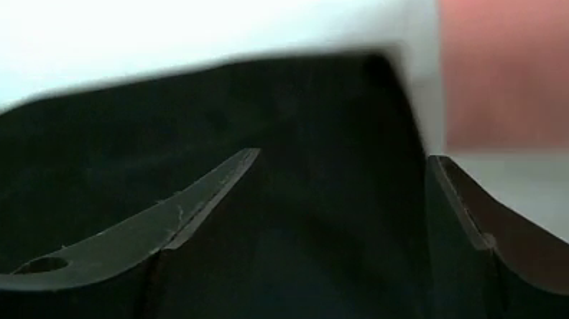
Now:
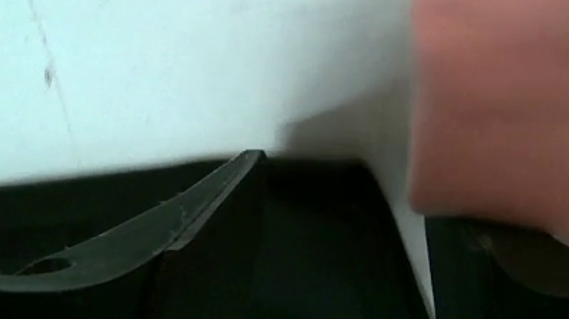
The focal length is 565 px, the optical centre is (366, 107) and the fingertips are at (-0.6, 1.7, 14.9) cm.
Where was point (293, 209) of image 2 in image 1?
[324, 101]
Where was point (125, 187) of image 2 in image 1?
[172, 91]
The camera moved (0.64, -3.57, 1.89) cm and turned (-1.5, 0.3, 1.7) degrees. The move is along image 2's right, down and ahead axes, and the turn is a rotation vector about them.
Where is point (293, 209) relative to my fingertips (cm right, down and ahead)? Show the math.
In image 1: (324, 101)
Lens distortion: small
With the camera's turn undone = (324, 101) rotated by (1.5, -0.3, -1.7) degrees = (321, 87)
Disparity in y = 87 − 209 = -122 px
Pixels from centre = 87 − 107 = -20 px
Depth = (focal length × move down − pixels from centre × move ahead) / disparity = (565 × (-3.57) − (-20) × 1.89) / (-122) = (-2017.05 − (-37.8)) / (-122) = -1979.25 / (-122) = 16.2 cm
Right of the camera = (x − centre x) × depth / focal length = (293 − 366) × 16.2 / 565 = -2.1 cm
Down from the camera = (y − centre y) × depth / focal length = (209 − 107) × 16.2 / 565 = 2.9 cm
Offset = (right, down, depth) − fingertips = (-2.1, 2.9, 16.2) − (-0.6, 1.7, 14.9) = (-1.5, 1.2, 1.3) cm
Would closing now pinch that exact spot? maybe
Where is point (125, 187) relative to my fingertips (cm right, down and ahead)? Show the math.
In image 1: (172, 91)
Lens distortion: small
With the camera's turn undone = (172, 91) rotated by (1.5, -0.3, -1.7) degrees = (168, 82)
Disparity in y = 82 − 187 = -105 px
Pixels from centre = 82 − 107 = -25 px
Depth = (focal length × move down − pixels from centre × move ahead) / disparity = (565 × (-3.57) − (-25) × 1.89) / (-105) = (-2017.05 − (-47.25)) / (-105) = -1969.8 / (-105) = 18.8 cm
Right of the camera = (x − centre x) × depth / focal length = (125 − 366) × 18.8 / 565 = -8.0 cm
Down from the camera = (y − centre y) × depth / focal length = (187 − 107) × 18.8 / 565 = 2.7 cm
Offset = (right, down, depth) − fingertips = (-8.0, 2.7, 18.8) − (-0.6, 1.7, 14.9) = (-7.4, 1.0, 3.9) cm
Would closing now pinch that exact spot? no
